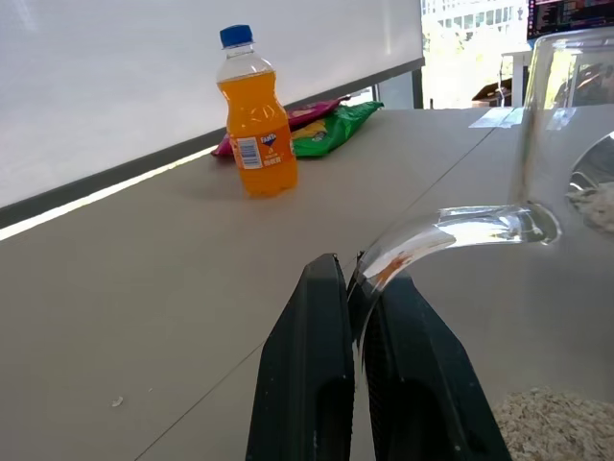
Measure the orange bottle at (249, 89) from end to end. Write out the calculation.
Physical size ≈ 16.7 cm
Edge pixels: (237, 25), (271, 195)
Apparent size = √((271 − 237)² + (195 − 25)²) = 173 px
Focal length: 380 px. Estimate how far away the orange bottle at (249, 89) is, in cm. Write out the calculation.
Depth = focal length × physical size ÷ apparent size = 380 × 16.7 ÷ 173 = 36.7 cm
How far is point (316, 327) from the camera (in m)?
0.066
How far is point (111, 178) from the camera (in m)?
0.657
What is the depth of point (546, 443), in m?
0.127
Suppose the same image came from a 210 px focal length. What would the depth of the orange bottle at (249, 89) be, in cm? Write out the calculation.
Depth = focal length × physical size ÷ apparent size = 210 × 16.7 ÷ 173 = 20.3 cm
